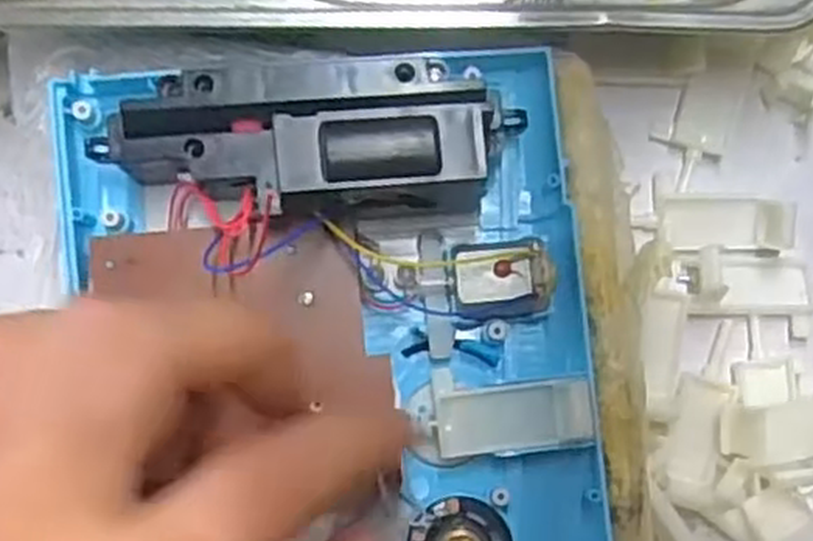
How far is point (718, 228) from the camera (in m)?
0.280
